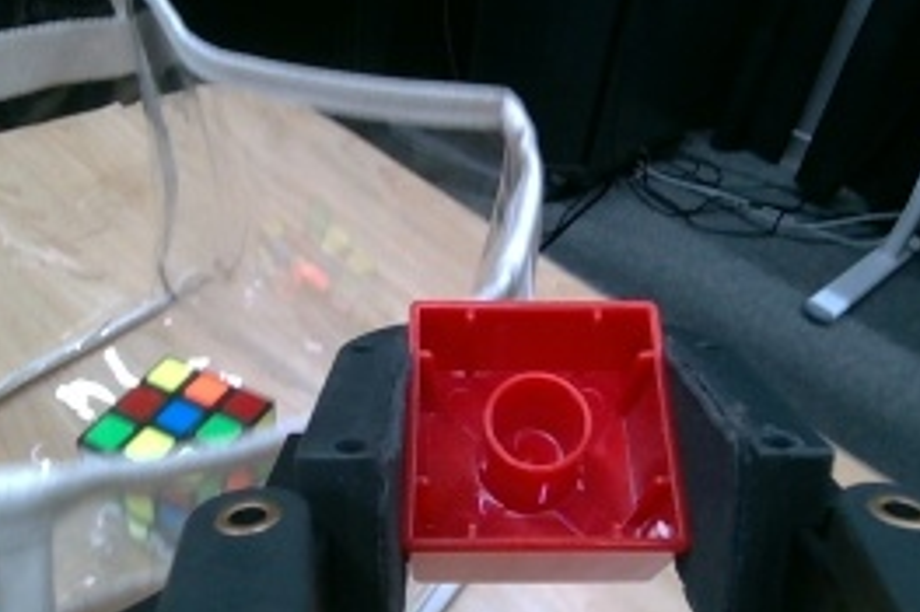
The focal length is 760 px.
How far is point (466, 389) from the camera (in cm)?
10.6
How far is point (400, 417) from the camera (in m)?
0.082
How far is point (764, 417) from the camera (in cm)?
7.7
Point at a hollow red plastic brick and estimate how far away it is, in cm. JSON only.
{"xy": [543, 491], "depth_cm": 9.2}
